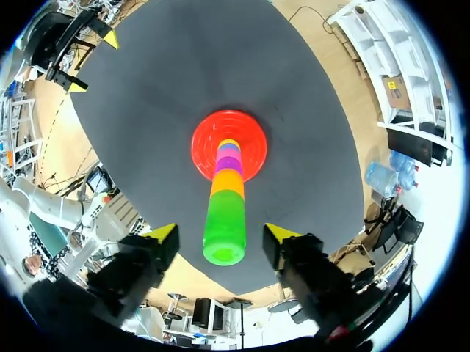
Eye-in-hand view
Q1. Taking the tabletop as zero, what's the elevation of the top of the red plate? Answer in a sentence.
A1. It reaches 2.3 centimetres.

